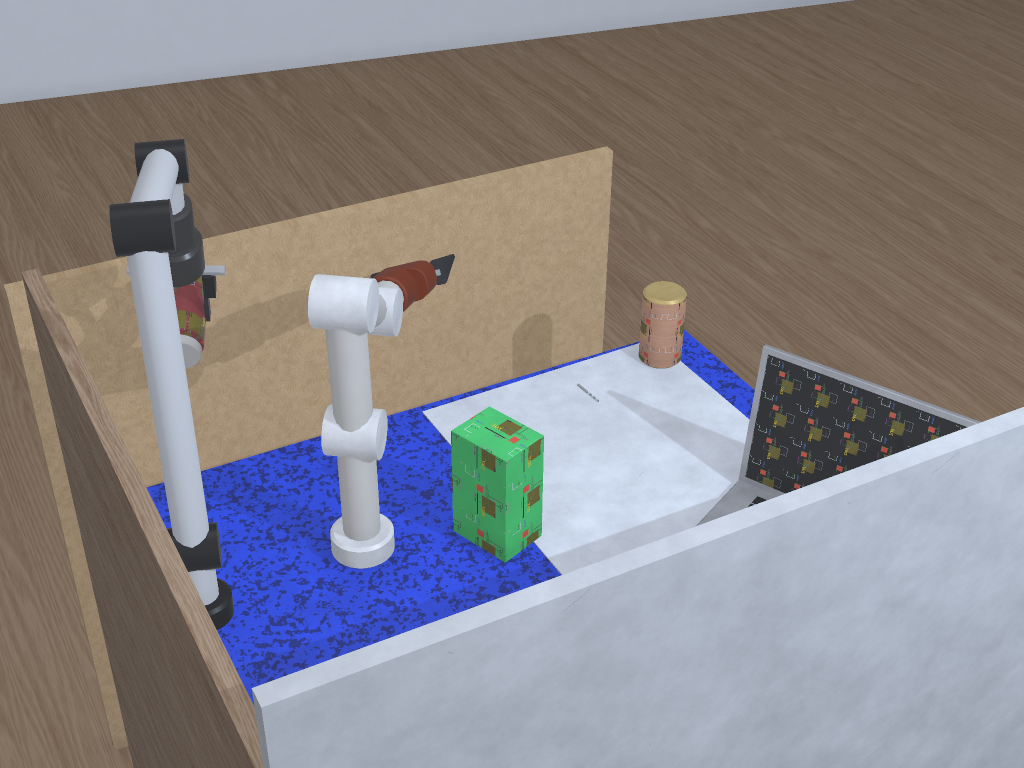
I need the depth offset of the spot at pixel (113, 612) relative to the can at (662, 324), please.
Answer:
around -0.32 meters
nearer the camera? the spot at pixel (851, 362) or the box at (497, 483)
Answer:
the box at (497, 483)
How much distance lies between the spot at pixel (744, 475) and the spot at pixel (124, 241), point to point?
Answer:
around 0.90 meters
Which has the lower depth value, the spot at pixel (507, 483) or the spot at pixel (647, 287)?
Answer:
the spot at pixel (507, 483)
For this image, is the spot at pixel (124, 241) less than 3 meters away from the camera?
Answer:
yes
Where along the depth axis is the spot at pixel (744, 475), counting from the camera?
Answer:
around 1.88 meters
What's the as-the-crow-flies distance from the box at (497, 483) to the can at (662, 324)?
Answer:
around 0.50 meters
